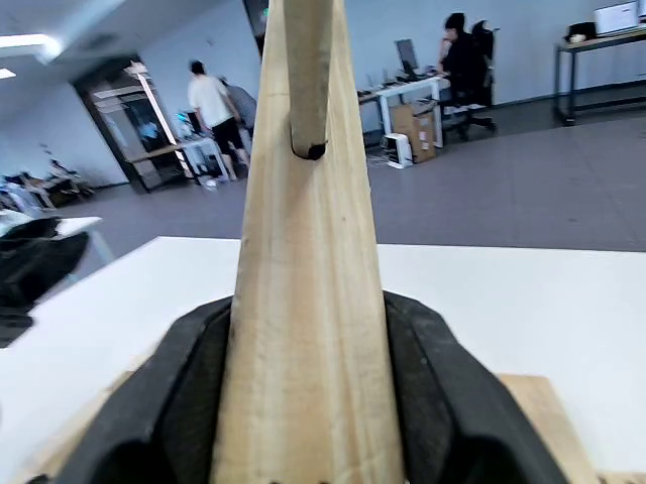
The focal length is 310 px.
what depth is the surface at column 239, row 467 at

Around 6.6 cm.

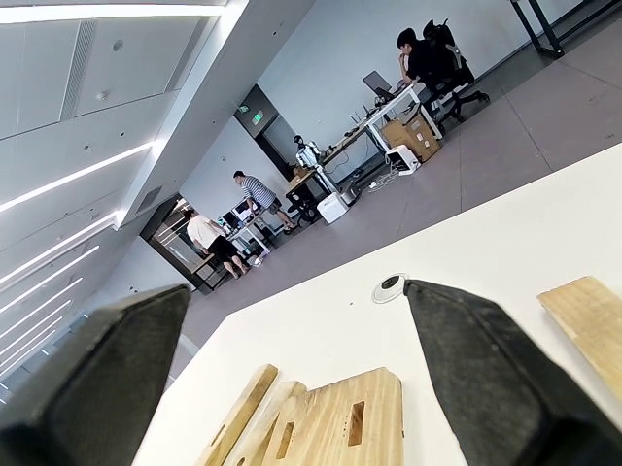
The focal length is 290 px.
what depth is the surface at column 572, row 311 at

Around 19.8 cm.

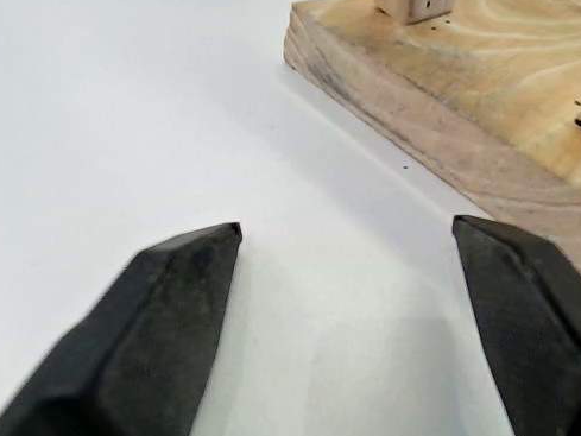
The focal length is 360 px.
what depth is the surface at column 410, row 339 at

Around 9.7 cm.

